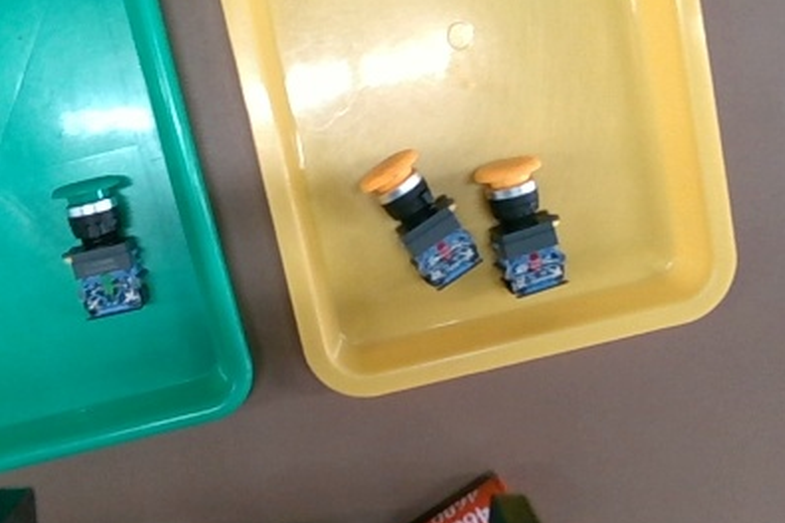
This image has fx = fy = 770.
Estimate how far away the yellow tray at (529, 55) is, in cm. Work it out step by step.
Physical span ≈ 26.2 cm
Edges: (250, 119), (700, 17)
Span in pixels = √((700 − 250)² + (119 − 17)²) = 461 px
Distance = focal length × physical span / span in pixels = 770 × 26.2 / 461 = 43.8 cm
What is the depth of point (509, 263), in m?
0.45
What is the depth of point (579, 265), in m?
0.48
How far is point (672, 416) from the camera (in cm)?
49.4
